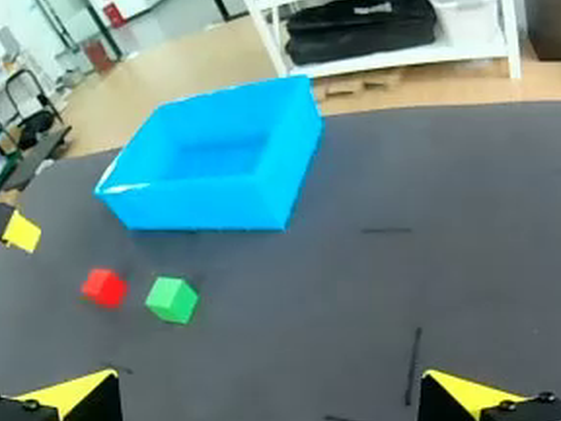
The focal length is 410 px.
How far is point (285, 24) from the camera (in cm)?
193.5
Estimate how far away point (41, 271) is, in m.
0.52
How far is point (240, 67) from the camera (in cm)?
253.0
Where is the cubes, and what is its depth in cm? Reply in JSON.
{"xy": [168, 301], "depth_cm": 34.5}
